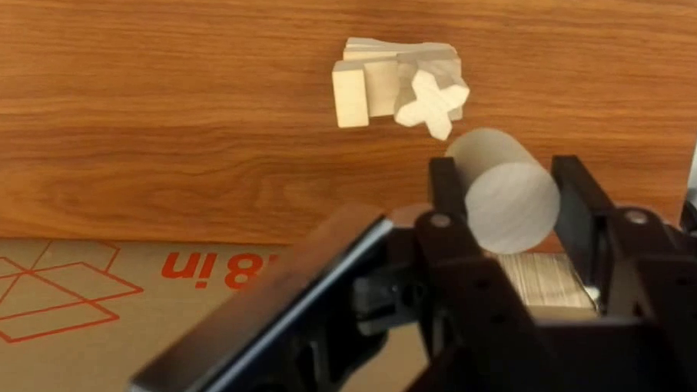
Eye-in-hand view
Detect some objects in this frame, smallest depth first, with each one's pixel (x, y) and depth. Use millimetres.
wooden block: [429, 91]; 231 mm
wooden block: [349, 83]; 272 mm
wooden block: [356, 48]; 306 mm

